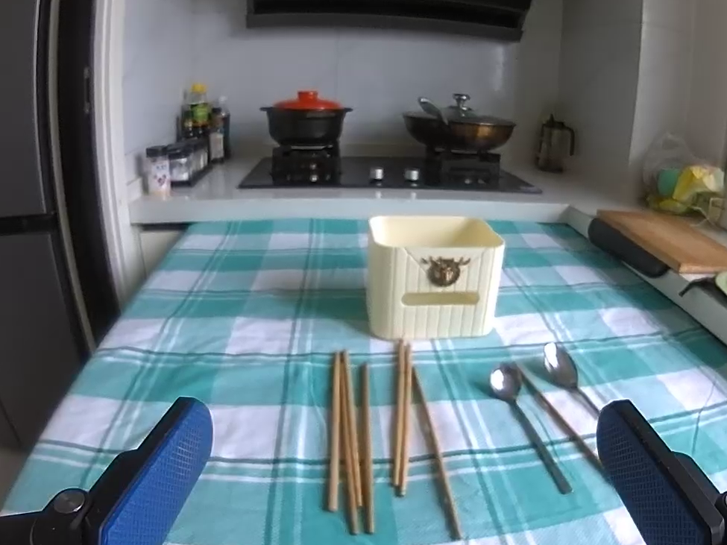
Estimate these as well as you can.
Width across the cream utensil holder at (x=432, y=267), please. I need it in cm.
Roughly 16.2 centimetres.
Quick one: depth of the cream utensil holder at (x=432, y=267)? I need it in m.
Roughly 0.539 metres.
